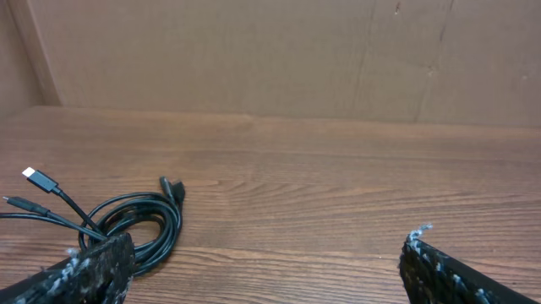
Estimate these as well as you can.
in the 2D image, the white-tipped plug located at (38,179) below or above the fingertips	above
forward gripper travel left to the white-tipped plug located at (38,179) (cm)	15.8
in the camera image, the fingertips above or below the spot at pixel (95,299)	above
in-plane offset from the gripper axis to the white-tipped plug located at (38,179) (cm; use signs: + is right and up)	-22.9, -7.0
